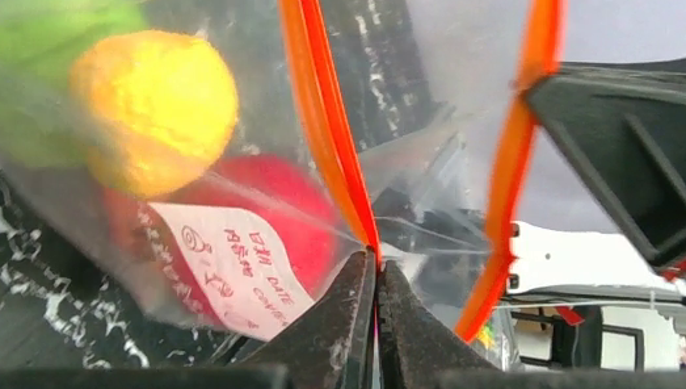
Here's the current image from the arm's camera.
the spot at [630, 330] distance from viewpoint - 2.027 m
the spot at [677, 114] depth (from camera) - 0.183 m
the spot at [580, 121] to the spot at [614, 254] straight line - 0.377 m
